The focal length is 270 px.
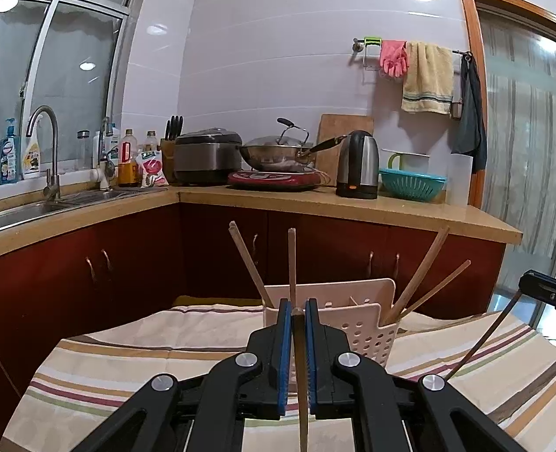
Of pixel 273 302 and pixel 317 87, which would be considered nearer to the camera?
pixel 273 302

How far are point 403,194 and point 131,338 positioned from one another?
0.98 meters

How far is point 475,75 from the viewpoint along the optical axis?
2.741 ft

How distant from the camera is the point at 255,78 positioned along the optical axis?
1.33 metres

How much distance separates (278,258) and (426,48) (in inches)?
44.10

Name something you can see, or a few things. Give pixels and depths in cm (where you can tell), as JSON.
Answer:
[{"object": "bench", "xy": [132, 366], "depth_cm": 34.0}, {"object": "kitchen counter", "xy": [408, 212], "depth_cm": 66.4}, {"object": "chopstick", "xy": [304, 418]}, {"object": "pale perforated holder", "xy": [368, 331], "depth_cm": 30.2}]

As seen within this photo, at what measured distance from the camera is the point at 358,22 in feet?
3.45

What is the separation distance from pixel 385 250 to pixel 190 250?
2.243 ft

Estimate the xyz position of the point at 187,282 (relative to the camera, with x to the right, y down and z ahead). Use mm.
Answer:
(-363, 219, 1021)

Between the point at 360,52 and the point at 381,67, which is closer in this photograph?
the point at 381,67

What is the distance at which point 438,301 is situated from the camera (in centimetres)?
66.9

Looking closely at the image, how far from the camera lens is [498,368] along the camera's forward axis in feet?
0.99

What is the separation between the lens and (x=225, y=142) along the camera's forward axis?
1.08 m

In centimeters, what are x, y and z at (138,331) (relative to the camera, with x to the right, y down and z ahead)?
(-28.2, 20.2, 45.4)

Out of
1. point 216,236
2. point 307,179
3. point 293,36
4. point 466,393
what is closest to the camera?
point 466,393

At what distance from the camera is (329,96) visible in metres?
1.20

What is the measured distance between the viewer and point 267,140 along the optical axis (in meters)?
0.97

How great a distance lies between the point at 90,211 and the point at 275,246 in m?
0.56
